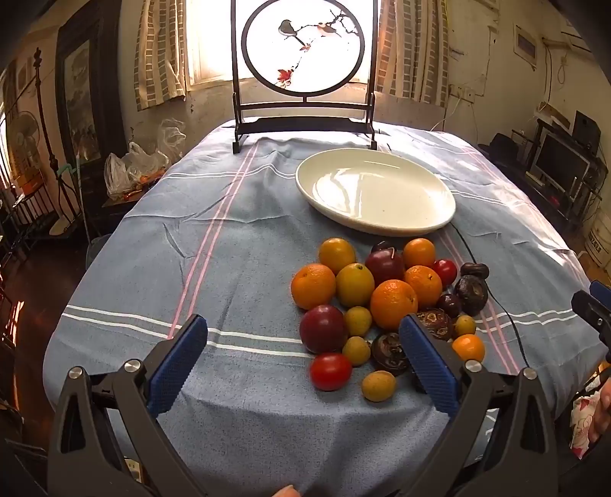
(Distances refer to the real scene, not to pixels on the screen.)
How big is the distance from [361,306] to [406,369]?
7.0 cm

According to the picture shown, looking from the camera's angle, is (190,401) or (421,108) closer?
(190,401)

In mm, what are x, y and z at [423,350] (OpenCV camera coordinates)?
(50, 41, 81)

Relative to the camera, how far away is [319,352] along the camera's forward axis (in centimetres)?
17.1

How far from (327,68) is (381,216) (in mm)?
429

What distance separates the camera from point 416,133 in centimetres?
70.3

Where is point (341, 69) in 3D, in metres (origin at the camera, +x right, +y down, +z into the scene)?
(0.098, -0.457, 0.454)

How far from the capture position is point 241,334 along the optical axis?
0.642ft

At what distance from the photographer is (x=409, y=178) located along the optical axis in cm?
39.2

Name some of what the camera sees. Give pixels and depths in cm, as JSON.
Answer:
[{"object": "framed round bird painting", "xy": [304, 50], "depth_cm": 41.1}, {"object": "empty white oval plate", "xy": [376, 195], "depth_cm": 35.7}]

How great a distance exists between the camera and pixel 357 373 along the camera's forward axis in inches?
6.66

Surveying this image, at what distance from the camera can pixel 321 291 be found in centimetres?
19.6

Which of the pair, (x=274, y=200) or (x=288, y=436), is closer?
(x=288, y=436)

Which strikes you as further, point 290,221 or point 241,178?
point 241,178

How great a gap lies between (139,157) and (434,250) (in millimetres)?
1332

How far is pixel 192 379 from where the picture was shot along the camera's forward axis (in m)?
0.155

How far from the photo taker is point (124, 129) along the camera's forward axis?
3.490 ft

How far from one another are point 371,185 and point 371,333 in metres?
0.267
